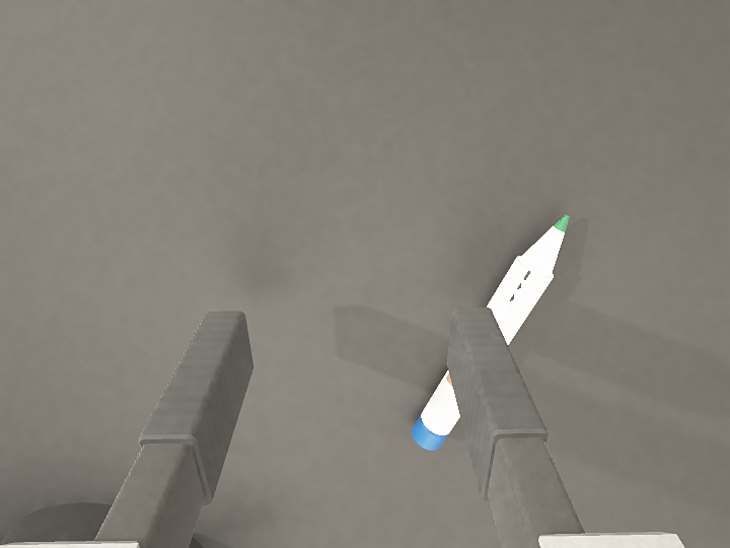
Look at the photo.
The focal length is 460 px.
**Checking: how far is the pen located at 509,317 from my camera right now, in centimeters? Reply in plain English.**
About 12.4 centimetres from the camera.

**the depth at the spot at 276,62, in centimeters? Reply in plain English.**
It's 10.4 centimetres away.

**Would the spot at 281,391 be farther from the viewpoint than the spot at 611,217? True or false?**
True

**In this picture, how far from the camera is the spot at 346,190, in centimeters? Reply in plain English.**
Looks like 11.8 centimetres.

